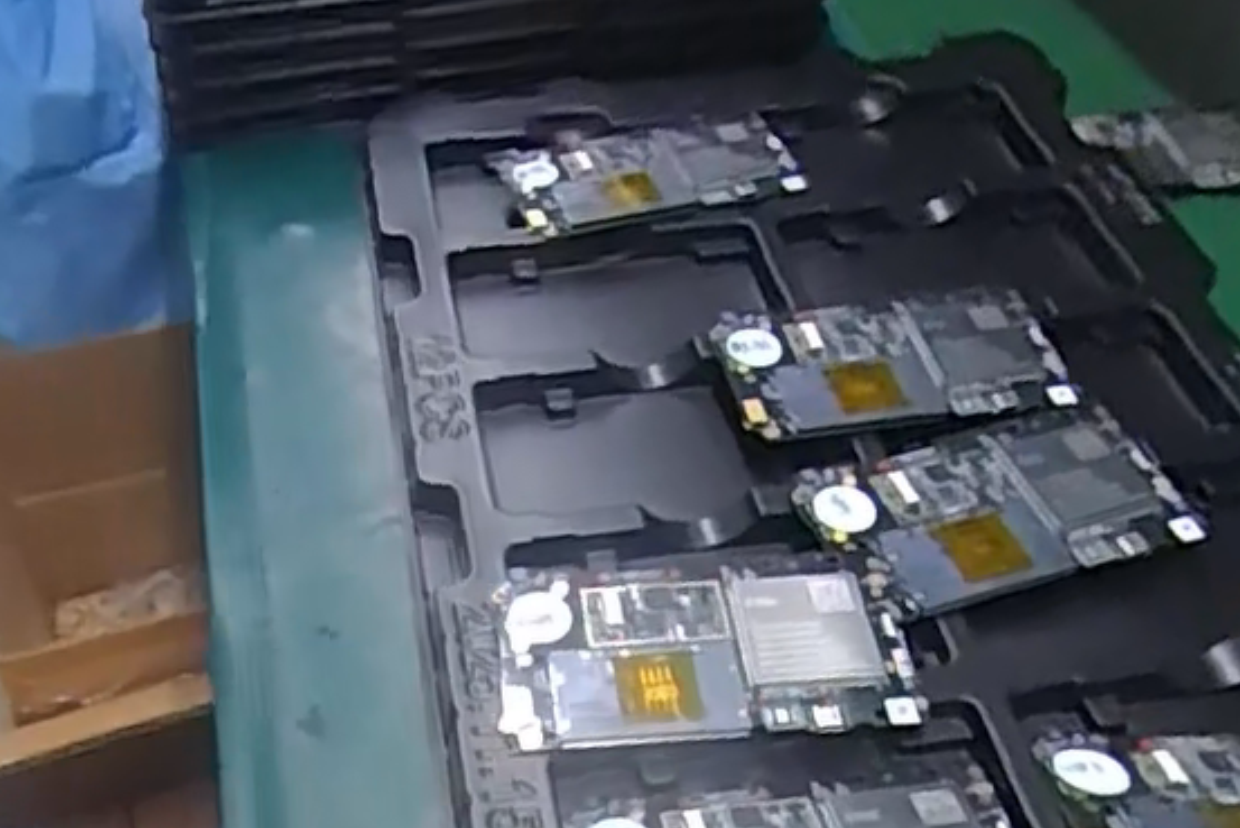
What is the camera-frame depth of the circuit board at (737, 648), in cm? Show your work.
Opposite edges: (499, 666), (905, 640)
True size across the view ≈ 12.9 cm
Apparent size = √((905 - 499)² + (666 - 640)²) = 407 px
Focal length ≈ 1270 px
Distance = focal length · true size / apparent size = 1270 · 12.9 / 407 = 40.3 cm
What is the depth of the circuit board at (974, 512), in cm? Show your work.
Opposite edges: (791, 499), (1206, 535)
True size across the view ≈ 14.2 cm
Apparent size = √((1206 - 791)² + (535 - 499)²) = 417 px
Distance = focal length · true size / apparent size = 1270 · 14.2 / 417 = 43.2 cm
